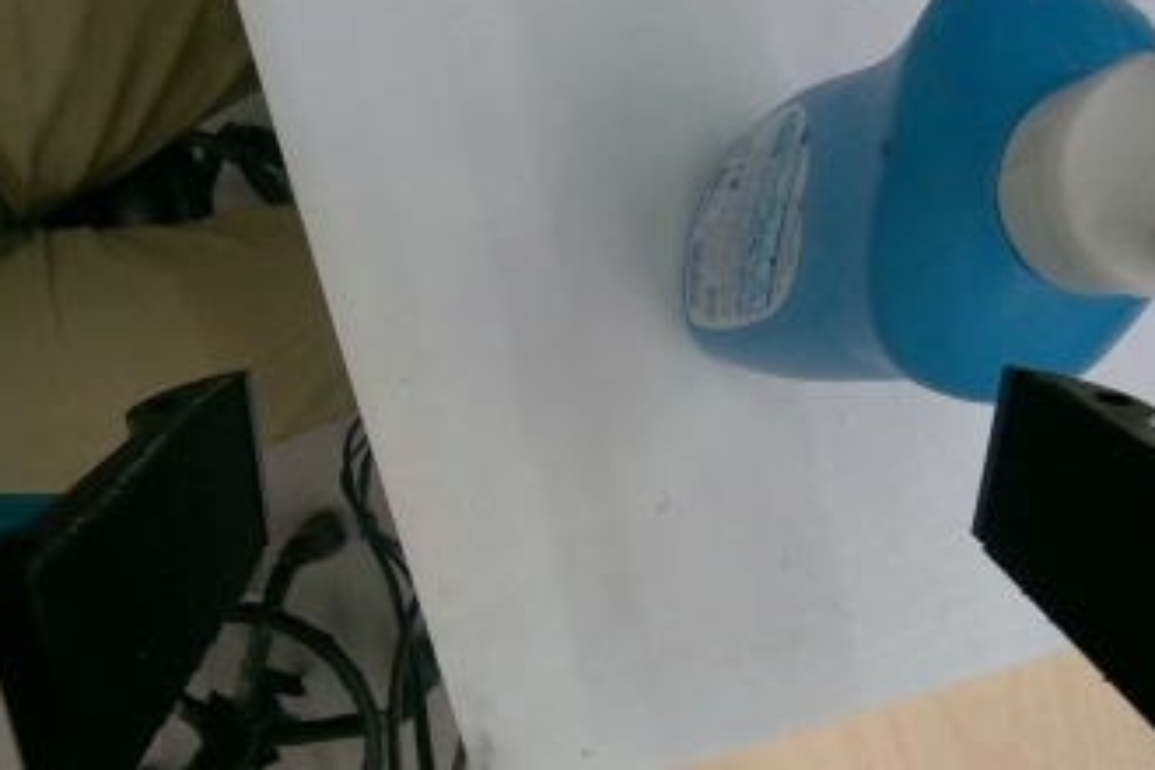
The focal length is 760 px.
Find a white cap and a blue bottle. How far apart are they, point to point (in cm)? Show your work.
White cap: at (1139, 183), depth ≈ 9.7 cm
Blue bottle: at (862, 278), depth ≈ 13.9 cm
Offset across the image ≈ 1.9 cm
Depth offset = 13.9 - 9.7 = 4.2 cm
Distance = sqrt(offset across the image^2 + depth offset^2) = sqrt(1.9^2 + 4.2^2) = 4.6 cm
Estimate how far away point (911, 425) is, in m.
0.298
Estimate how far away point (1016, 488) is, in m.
0.092
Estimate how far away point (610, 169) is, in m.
0.287
